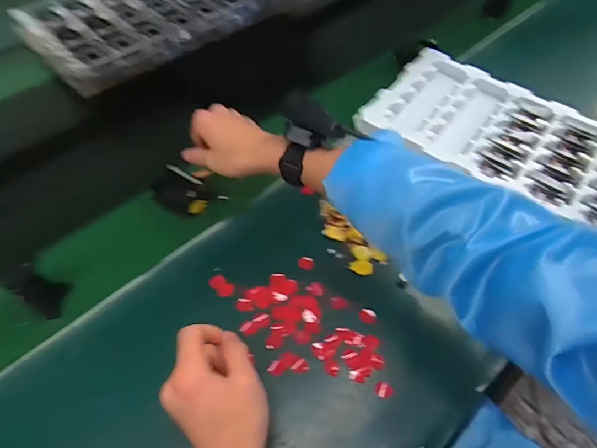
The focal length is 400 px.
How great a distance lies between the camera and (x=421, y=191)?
349mm

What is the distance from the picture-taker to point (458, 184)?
349 mm

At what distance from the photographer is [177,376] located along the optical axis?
32.1 cm

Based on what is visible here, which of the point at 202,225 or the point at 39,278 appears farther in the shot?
the point at 202,225

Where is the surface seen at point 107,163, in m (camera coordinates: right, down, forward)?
(-0.347, -0.111, 0.758)

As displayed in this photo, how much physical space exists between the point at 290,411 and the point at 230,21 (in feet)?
2.256

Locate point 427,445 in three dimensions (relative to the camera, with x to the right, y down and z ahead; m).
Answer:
(0.126, 0.215, 0.387)

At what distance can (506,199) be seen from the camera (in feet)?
1.073

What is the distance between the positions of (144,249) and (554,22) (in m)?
1.180

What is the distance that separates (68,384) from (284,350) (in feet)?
0.712

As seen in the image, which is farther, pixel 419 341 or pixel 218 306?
pixel 419 341

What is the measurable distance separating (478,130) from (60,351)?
635 mm

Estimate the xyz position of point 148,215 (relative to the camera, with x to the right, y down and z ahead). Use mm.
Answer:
(-204, -12, 563)

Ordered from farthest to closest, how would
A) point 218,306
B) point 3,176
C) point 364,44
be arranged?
point 364,44, point 3,176, point 218,306

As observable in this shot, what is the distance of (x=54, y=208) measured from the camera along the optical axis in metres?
0.732

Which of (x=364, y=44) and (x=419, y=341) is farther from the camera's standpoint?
(x=364, y=44)

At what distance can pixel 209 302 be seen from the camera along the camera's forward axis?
47.3cm

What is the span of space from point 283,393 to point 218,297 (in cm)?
13.1

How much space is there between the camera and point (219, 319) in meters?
0.467

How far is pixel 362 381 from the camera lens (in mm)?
422

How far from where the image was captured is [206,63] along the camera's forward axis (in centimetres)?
90.5

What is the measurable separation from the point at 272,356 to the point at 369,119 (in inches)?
15.58

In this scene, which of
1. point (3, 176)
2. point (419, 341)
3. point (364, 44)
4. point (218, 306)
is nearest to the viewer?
point (218, 306)
